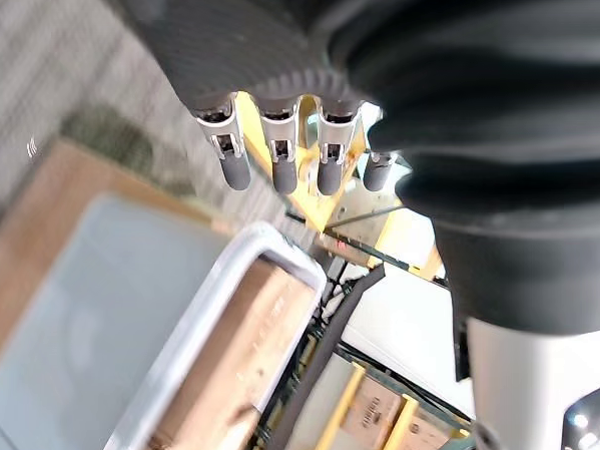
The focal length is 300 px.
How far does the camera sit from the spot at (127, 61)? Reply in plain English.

Around 646 millimetres.

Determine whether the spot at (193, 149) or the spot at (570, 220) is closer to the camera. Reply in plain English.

The spot at (570, 220) is closest.

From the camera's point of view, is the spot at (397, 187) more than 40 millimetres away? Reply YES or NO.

YES

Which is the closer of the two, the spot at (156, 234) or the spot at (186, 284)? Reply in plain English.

Going with the spot at (186, 284).

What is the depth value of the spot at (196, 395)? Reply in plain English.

Depth: 364 millimetres.

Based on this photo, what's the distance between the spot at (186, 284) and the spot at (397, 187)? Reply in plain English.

It comes to 322 millimetres.

